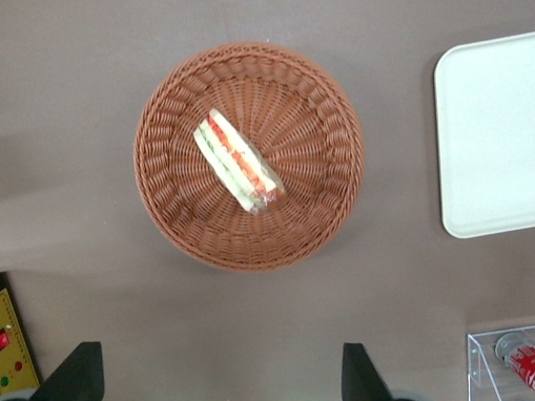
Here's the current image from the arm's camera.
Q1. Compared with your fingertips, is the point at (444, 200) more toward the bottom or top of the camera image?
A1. The point at (444, 200) is closer to the top edge than the fingertips.

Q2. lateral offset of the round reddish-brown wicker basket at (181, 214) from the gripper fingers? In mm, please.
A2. Just about 90 mm to the left.

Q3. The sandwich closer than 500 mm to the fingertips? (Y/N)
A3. Y

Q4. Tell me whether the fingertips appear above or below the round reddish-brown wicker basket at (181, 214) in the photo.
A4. In the photo, the fingertips are below the round reddish-brown wicker basket at (181, 214).

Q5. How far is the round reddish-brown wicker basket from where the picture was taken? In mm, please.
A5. Approximately 569 mm.

